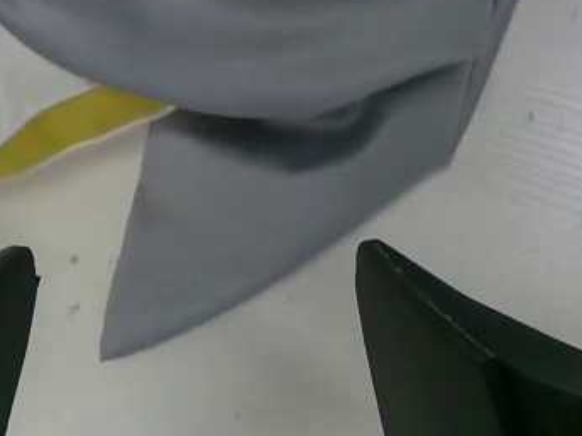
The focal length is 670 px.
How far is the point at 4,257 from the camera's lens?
129mm

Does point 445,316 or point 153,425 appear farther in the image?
point 153,425

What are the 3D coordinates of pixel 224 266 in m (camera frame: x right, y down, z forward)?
(-0.033, 0.023, 0.325)

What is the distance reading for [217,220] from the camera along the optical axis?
1.020 ft

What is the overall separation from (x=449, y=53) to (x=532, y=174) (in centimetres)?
5.9

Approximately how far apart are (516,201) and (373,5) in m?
0.098

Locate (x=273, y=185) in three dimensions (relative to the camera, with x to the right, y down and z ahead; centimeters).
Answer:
(-0.8, -1.5, 29.5)

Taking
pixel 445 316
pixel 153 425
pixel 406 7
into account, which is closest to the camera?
pixel 445 316

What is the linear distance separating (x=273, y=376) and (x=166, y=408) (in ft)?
0.202

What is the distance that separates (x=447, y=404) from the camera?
3.78 inches

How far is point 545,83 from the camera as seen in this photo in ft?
0.905

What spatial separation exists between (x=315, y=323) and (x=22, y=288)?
0.189m

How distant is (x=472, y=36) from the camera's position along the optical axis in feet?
0.876

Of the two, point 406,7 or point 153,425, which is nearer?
point 406,7

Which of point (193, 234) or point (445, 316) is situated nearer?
point (445, 316)

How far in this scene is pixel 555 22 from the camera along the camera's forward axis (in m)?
0.275

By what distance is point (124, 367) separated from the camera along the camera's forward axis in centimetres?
34.7

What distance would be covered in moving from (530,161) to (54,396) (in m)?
0.270

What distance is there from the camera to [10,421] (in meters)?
0.374

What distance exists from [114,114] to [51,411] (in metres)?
0.170

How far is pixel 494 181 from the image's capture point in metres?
0.282

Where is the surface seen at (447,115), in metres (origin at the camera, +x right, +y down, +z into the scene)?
(0.062, -0.041, 0.272)

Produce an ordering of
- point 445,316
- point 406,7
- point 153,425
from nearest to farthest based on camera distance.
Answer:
point 445,316
point 406,7
point 153,425
